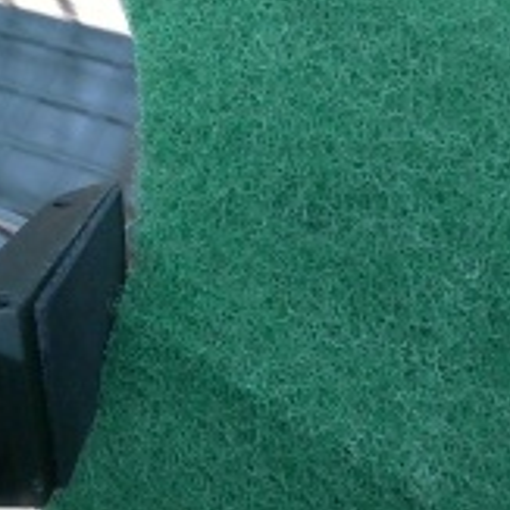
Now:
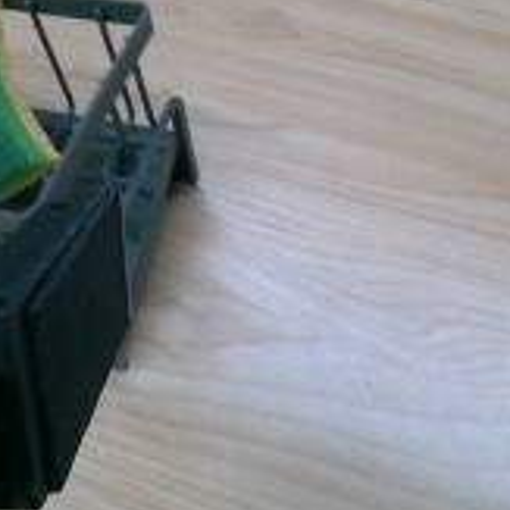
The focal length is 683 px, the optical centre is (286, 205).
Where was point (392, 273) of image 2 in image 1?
out of view
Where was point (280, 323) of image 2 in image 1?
hidden
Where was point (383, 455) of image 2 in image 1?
hidden
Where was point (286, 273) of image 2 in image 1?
hidden
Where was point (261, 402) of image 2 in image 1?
hidden
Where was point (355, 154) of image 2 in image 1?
hidden
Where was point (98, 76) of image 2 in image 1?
out of view
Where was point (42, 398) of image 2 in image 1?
on the gripper
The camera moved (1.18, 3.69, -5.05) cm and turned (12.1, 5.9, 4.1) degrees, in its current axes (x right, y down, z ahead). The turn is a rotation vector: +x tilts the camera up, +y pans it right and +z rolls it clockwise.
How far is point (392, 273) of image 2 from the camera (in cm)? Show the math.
Same point in image 1: out of view, so can't triangulate
Depth ~ 27.9 cm
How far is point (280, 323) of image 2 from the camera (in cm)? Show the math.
Same point in image 1: hidden, so can't triangulate
Depth ~ 27.0 cm
